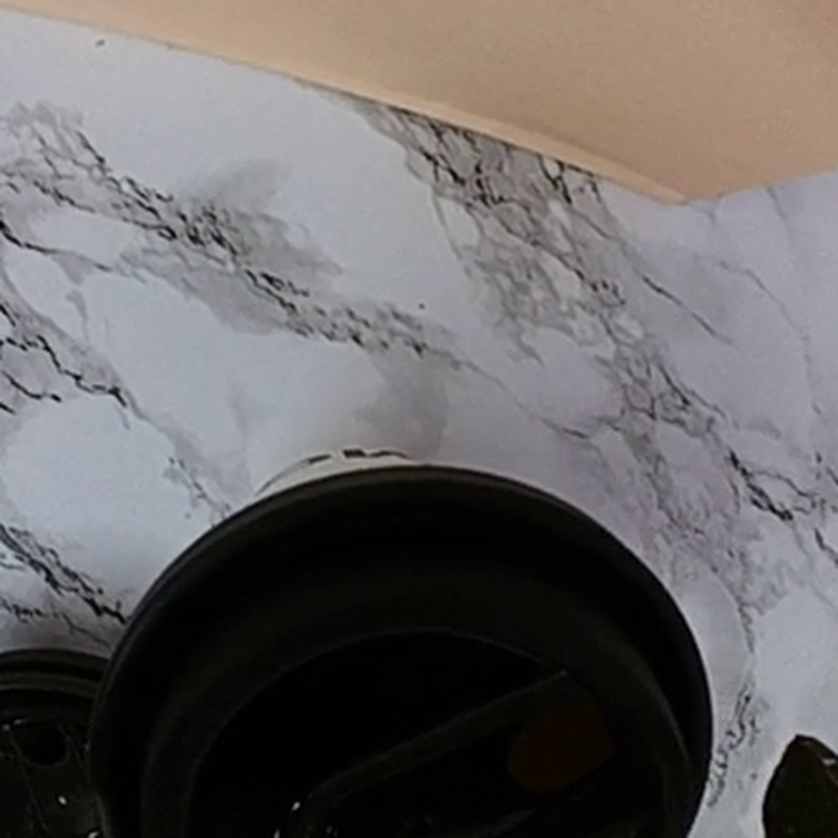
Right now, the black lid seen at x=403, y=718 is 0.5 inches from the gripper tips.
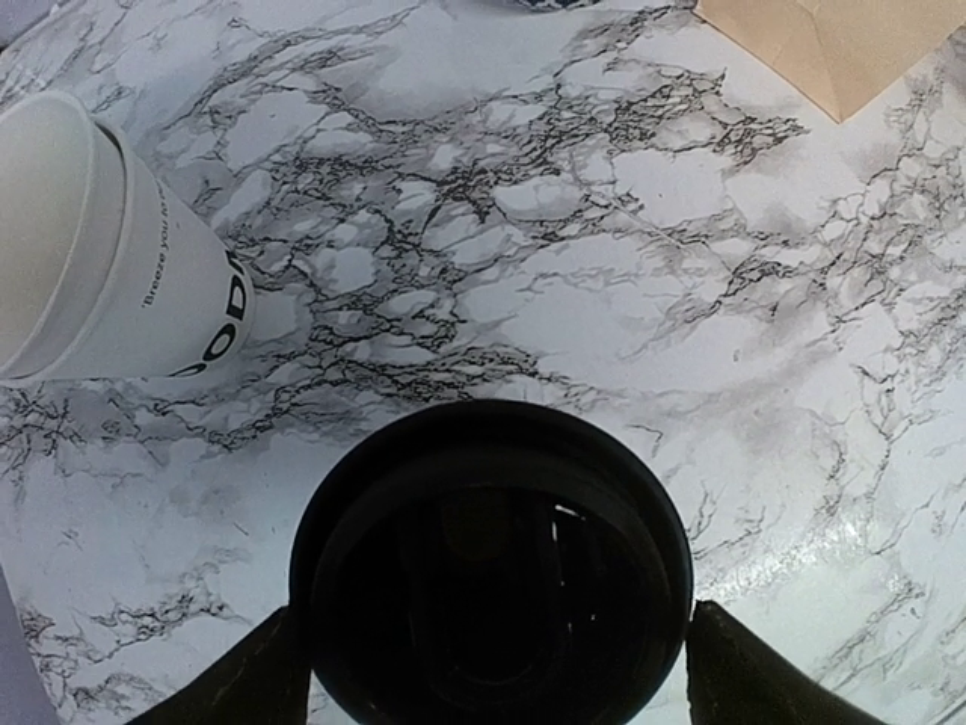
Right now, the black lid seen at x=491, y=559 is 0.8 inches from the gripper tips.
